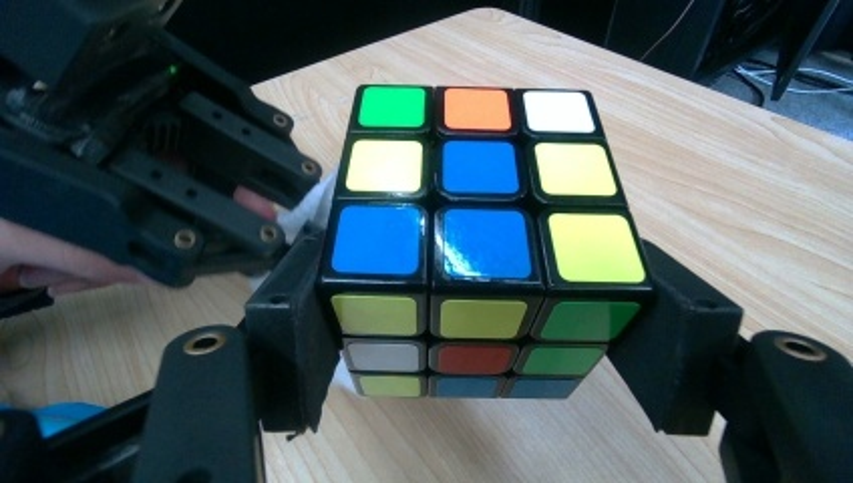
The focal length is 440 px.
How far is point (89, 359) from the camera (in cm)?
20.9
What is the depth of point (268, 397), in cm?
6.5
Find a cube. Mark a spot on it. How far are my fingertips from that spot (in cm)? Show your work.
Where the fingertips would meet: at (460, 266), depth ≈ 11.2 cm
Cube: at (483, 250), depth ≈ 6.6 cm
Forward = object depth − fingertip depth = 6.6 − 11.2 = -4.6 cm
Right of the fingertips ≈ 0.0 cm
Down from the fingertips ≈ -0.5 cm
Distance = √(forward² + right² + down²) = √((-4.6)² + 0.0² + (-0.5)²) = 4.6 cm
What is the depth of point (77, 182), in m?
0.104
